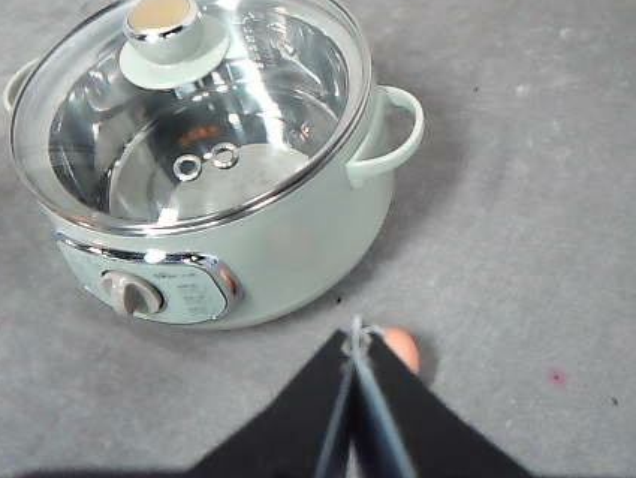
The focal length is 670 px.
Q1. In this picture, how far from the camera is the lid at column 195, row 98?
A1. Its depth is about 0.522 metres.

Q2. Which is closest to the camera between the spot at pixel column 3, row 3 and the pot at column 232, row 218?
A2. Should be the pot at column 232, row 218.

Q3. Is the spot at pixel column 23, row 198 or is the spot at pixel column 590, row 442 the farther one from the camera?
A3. the spot at pixel column 23, row 198

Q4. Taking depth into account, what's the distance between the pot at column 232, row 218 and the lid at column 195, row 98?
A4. ~0.175 metres

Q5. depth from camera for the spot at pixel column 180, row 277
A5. The depth is 0.405 metres.

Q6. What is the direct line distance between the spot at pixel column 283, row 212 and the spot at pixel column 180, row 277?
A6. Straight line: 0.073 metres.

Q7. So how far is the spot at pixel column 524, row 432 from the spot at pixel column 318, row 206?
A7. It comes to 0.189 metres.

